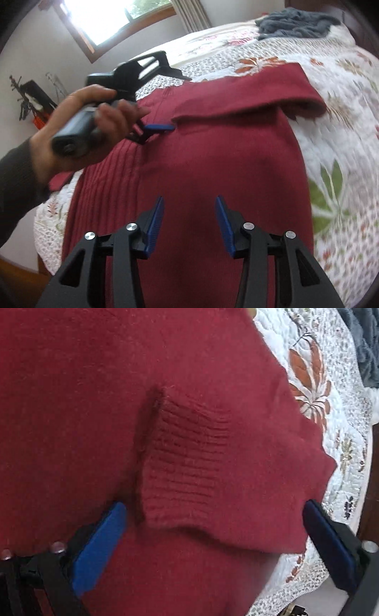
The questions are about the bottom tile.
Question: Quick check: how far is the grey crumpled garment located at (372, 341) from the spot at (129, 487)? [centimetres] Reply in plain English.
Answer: The 3D distance between the grey crumpled garment located at (372, 341) and the spot at (129, 487) comes to 89.8 cm.

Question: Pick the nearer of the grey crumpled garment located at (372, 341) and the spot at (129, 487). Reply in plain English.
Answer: In the comparison between the grey crumpled garment located at (372, 341) and the spot at (129, 487), the closer to the camera is the spot at (129, 487).

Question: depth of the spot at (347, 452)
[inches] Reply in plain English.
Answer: From the lens, the spot at (347, 452) is about 21.6 in away.

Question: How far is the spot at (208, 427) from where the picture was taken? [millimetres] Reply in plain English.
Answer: The z-distance from the camera to the spot at (208, 427) is 135 mm.

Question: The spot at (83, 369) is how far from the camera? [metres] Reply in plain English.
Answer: The spot at (83, 369) is at a depth of 0.087 m.

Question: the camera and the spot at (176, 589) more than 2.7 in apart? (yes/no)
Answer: Yes

